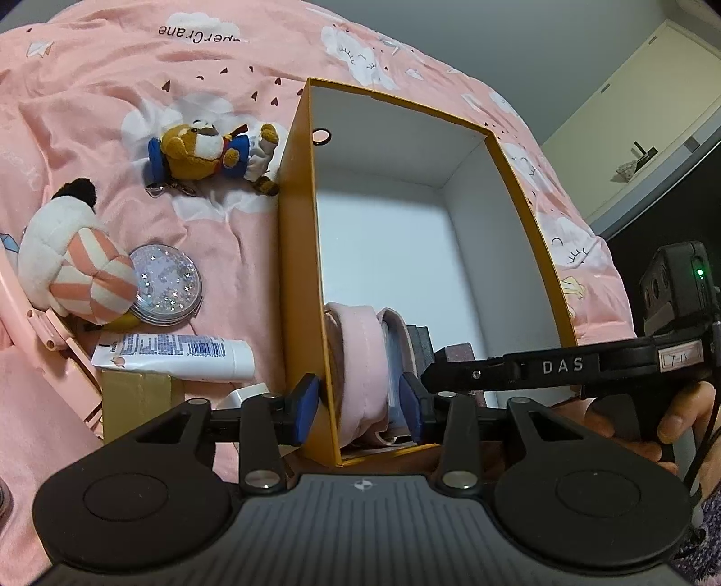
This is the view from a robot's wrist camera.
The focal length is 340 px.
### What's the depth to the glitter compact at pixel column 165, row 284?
228mm.

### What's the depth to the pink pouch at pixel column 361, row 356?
161mm.

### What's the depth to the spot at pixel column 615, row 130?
1641mm.

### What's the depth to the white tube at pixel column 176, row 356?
191mm.

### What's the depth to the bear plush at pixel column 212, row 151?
268mm.

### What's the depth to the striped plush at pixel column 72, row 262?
145mm.

